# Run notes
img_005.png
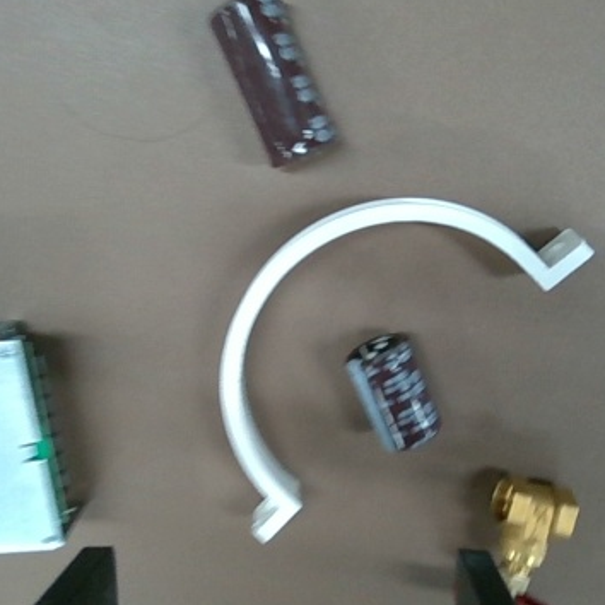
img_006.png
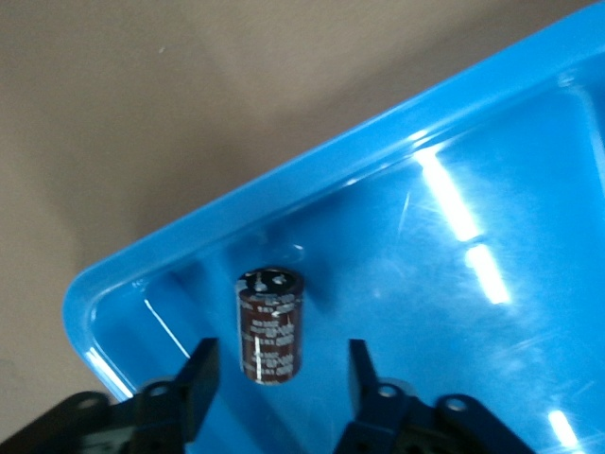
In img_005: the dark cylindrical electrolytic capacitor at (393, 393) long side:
5 centimetres
